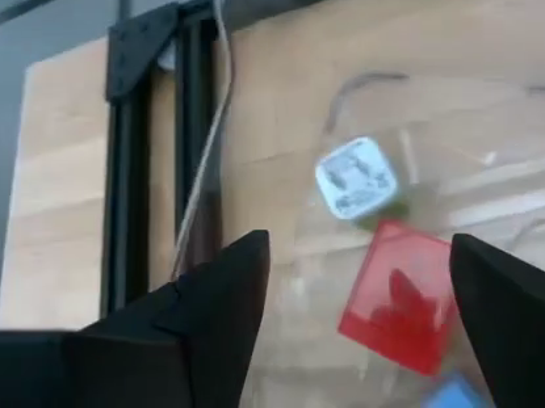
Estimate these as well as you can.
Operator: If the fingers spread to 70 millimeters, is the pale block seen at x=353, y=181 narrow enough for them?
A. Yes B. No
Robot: A
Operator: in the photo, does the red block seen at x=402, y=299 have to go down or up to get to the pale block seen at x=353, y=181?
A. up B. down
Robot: A
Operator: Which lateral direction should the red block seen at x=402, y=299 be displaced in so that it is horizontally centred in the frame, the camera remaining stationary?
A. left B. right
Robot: A
